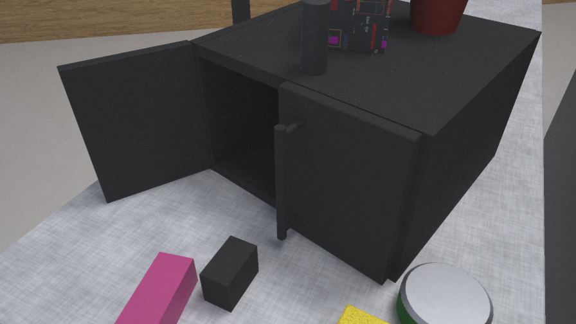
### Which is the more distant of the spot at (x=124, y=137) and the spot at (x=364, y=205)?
the spot at (x=124, y=137)

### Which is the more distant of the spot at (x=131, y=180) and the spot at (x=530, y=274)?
the spot at (x=131, y=180)

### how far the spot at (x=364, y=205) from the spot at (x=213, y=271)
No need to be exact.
16 centimeters

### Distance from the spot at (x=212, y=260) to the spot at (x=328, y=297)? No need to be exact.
13 centimeters

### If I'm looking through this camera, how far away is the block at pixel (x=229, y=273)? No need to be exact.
40 centimeters

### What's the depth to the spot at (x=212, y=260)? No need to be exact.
42 centimeters

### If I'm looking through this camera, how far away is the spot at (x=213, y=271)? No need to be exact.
40 centimeters

